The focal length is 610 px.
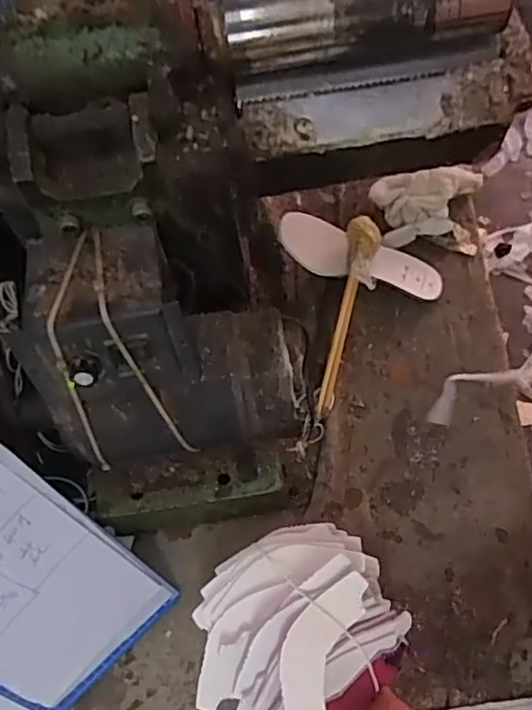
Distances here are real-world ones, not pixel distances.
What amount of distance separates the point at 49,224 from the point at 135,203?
5.5 cm

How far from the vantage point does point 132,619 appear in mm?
470

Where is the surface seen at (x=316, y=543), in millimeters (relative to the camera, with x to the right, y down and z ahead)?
(38, 145, 433)

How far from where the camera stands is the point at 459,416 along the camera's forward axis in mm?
544

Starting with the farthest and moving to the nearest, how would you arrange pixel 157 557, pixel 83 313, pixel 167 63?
pixel 157 557
pixel 167 63
pixel 83 313

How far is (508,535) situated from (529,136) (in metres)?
1.320

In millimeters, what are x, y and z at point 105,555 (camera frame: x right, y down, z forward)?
(-124, 159, 449)

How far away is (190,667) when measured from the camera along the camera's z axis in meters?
0.464

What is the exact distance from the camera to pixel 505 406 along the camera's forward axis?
0.543 m

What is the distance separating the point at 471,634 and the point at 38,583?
0.349 m

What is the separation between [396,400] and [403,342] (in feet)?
0.189

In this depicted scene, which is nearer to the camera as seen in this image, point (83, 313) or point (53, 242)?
point (83, 313)

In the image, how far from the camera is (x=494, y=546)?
487 millimetres

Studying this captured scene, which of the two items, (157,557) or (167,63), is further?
(157,557)

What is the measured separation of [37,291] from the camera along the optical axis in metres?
0.383

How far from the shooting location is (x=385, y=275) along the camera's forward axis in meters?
0.592

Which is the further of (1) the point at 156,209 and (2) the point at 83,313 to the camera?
(1) the point at 156,209

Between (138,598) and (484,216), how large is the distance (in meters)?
1.276

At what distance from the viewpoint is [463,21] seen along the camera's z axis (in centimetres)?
40.8

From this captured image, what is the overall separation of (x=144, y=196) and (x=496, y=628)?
0.413 m

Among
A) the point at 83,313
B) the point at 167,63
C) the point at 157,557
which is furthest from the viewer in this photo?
the point at 157,557

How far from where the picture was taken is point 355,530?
51.0 cm

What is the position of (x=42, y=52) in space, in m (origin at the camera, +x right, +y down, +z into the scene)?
(-0.121, -0.153, 0.397)
